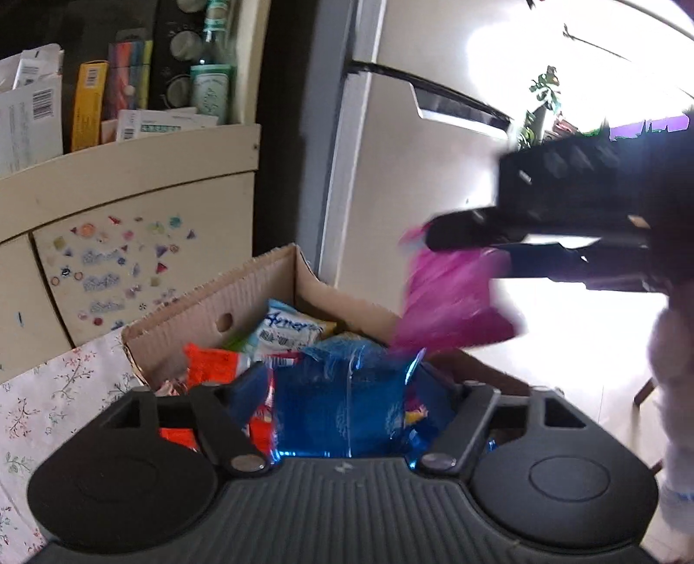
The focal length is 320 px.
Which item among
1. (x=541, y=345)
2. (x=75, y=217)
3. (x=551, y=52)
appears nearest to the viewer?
(x=75, y=217)

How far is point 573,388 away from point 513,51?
88.8 centimetres

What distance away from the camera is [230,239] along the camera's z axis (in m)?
0.391

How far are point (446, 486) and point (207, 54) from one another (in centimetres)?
43.1

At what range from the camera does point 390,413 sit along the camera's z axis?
0.389 feet

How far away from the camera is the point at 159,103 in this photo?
0.299 m

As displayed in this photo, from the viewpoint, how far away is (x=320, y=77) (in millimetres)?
347

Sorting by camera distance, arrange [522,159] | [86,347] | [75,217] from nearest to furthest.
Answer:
[522,159] < [75,217] < [86,347]

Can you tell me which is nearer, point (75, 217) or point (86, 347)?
point (75, 217)

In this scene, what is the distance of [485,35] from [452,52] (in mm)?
131

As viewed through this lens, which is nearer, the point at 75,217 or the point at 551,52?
the point at 75,217

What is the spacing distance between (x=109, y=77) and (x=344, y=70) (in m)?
0.277

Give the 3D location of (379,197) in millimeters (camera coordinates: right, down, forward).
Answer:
(47, -120, 401)

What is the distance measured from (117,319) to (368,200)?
0.339 metres

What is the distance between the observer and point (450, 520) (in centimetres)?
4.3

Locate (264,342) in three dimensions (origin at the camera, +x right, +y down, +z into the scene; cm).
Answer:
(-6.9, 4.5, 27.5)

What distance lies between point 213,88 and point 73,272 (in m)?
0.256

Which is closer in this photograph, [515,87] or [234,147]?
[234,147]

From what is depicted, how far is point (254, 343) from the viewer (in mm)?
273

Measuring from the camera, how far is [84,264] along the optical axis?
253mm

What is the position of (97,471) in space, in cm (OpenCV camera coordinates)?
(-5.2, 3.8, 4.5)

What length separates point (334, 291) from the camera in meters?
0.323

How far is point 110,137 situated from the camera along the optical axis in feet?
0.778
